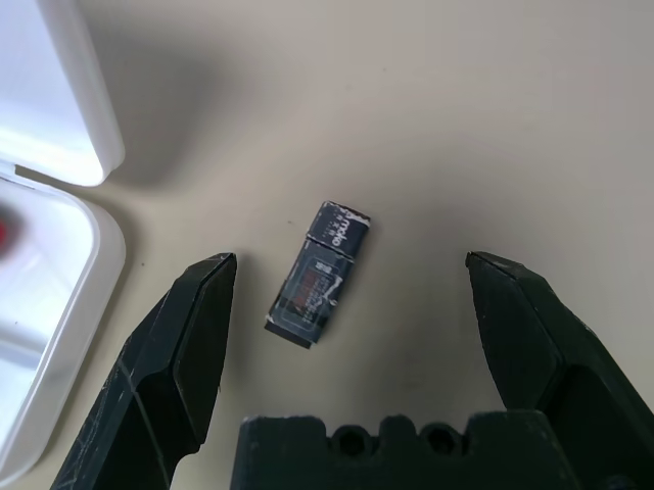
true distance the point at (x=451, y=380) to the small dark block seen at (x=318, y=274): 5.6 cm
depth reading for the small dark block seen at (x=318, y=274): 11.6 cm
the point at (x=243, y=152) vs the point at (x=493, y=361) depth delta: 3.2 cm
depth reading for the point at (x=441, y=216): 13.7 cm
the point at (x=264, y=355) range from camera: 12.6 cm
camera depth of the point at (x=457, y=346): 13.0 cm
